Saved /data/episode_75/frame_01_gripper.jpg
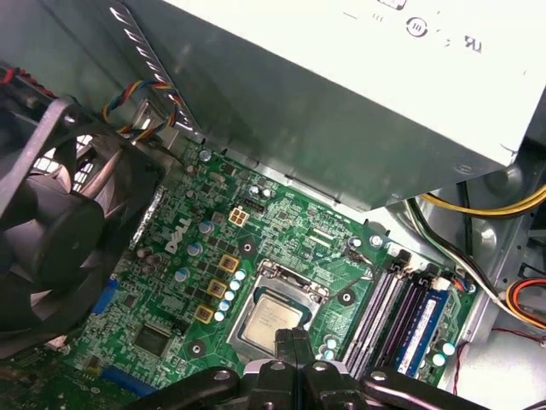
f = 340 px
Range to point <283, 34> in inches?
3.9

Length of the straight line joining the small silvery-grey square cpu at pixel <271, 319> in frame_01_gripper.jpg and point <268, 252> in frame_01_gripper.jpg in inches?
1.7

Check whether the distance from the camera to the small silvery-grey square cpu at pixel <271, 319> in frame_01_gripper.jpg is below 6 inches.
no

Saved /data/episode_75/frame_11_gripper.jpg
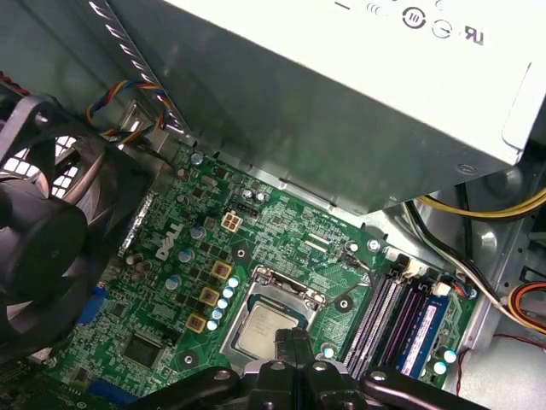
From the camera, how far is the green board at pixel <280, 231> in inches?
9.0

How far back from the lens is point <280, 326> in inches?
8.4

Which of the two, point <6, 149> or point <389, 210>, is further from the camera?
point <389, 210>

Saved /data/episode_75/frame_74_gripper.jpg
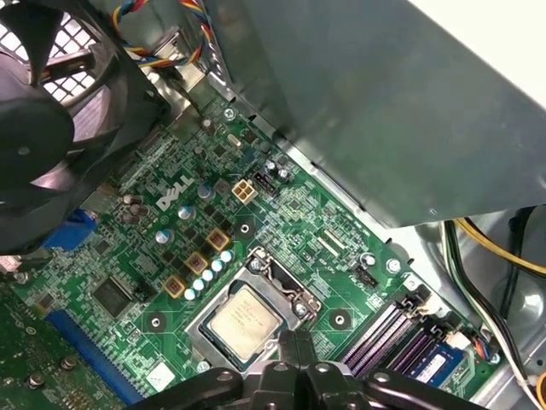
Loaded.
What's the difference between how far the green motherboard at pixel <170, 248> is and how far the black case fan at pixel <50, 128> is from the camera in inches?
3.6

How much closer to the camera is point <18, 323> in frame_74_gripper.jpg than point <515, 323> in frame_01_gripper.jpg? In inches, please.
2.8

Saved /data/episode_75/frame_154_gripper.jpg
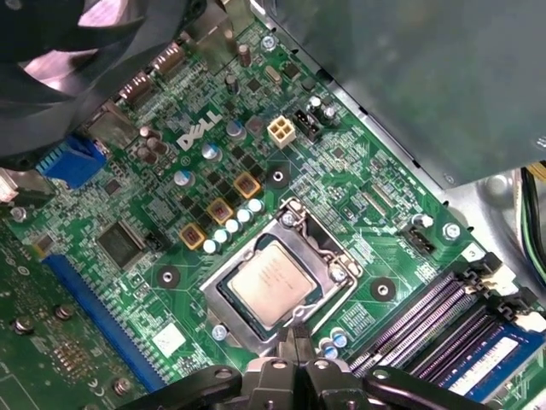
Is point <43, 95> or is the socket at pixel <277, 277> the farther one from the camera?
socket at pixel <277, 277>

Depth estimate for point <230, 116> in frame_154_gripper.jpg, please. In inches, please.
6.9

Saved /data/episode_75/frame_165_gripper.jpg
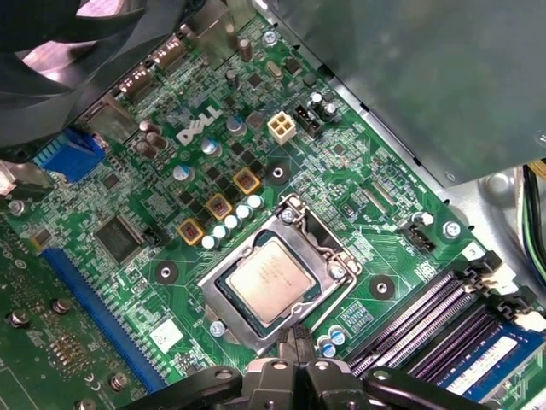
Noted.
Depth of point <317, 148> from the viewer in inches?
6.7

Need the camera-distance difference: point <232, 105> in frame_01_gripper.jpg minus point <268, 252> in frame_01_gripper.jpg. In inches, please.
-2.9

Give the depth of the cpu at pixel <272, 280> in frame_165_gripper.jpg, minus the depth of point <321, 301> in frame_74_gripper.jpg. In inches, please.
-1.4

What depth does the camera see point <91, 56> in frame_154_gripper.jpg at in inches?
4.8

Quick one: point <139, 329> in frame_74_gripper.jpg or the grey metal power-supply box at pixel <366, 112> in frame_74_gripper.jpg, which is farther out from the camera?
point <139, 329> in frame_74_gripper.jpg

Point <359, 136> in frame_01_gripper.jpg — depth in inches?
4.9

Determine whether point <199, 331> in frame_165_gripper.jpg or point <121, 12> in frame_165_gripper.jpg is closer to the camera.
point <121, 12> in frame_165_gripper.jpg

